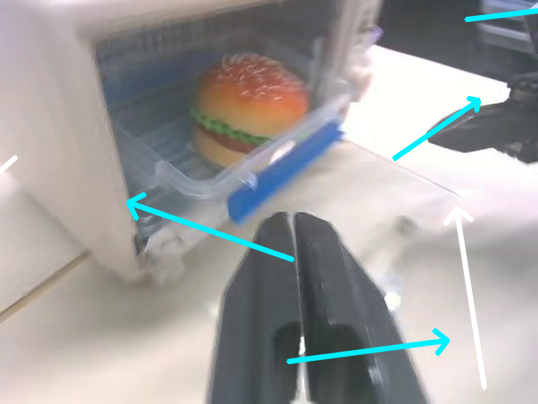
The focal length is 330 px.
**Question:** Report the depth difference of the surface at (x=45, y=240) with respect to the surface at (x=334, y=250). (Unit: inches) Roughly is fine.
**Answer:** ~7in.

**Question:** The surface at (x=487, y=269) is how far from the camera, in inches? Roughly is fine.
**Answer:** ~11in.

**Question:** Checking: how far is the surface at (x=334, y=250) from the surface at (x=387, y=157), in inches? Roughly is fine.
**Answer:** ~13in.

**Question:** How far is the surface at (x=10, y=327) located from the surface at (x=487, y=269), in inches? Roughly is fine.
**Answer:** ~14in.

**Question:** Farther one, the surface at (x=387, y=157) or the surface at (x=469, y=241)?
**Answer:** The surface at (x=387, y=157).

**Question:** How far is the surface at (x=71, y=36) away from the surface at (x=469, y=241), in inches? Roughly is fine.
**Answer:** ~13in.

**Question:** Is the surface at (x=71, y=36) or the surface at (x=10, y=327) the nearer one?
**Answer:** The surface at (x=71, y=36).

